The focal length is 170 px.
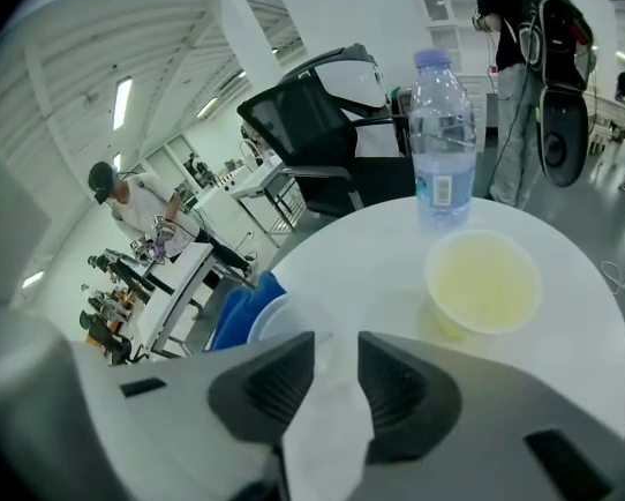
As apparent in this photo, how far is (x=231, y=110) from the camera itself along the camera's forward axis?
4151 mm

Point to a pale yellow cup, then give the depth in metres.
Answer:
[481, 284], 0.080 metres

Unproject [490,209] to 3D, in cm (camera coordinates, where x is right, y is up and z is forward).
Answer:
(24.4, 5.7, 16.2)

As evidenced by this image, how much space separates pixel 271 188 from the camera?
134.3 cm

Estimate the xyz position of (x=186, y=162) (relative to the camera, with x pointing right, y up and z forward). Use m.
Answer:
(-4.210, 2.811, 4.763)

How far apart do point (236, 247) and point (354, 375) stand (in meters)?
2.434

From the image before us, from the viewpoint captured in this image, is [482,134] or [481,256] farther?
[482,134]

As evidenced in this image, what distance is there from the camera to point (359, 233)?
0.254 m

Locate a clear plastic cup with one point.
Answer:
[279,321]

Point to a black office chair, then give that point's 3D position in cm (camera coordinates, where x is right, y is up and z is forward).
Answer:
(323, 127), at (3.9, 60.4, 74.3)

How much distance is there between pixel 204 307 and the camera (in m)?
1.174

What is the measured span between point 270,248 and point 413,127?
1.810m

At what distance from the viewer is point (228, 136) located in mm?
4842

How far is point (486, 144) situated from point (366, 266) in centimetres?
220.0

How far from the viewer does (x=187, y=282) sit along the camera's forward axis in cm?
87.6

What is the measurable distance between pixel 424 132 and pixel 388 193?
56.1 cm

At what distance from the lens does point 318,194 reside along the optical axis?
0.807 metres

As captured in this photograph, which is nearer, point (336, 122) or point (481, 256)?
point (481, 256)

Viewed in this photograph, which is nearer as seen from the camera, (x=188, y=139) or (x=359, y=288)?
(x=359, y=288)

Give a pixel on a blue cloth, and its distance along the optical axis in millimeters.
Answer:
[239, 307], 178 millimeters

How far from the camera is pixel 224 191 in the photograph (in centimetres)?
326.7

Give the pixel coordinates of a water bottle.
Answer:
(443, 143)
